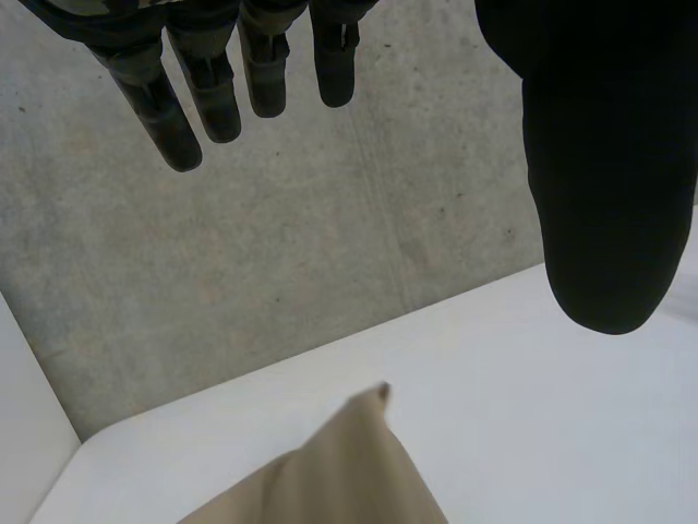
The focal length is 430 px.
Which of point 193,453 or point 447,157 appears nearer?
point 193,453

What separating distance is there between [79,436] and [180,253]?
1.061 ft

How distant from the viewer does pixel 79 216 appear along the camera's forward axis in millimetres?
613

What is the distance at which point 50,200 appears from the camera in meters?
0.602

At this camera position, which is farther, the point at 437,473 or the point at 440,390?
the point at 440,390

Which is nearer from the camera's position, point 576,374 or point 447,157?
point 576,374

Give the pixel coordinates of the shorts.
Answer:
[349,471]

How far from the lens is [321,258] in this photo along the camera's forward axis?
0.701 meters

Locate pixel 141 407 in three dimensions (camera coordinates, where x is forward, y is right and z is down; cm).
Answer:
(68.1, -33.4, 22.8)

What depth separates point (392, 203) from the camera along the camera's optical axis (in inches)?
27.92

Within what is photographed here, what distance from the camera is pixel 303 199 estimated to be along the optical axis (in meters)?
0.677

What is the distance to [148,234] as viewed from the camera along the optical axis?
63.7 centimetres

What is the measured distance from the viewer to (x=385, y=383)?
54.3 centimetres

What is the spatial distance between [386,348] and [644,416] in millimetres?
337

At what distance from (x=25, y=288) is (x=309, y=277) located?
0.414 m

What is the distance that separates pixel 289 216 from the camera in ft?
2.221

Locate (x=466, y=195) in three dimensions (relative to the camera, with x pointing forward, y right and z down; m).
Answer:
(0.735, 0.200, -0.120)

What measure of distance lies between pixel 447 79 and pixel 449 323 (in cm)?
39.2
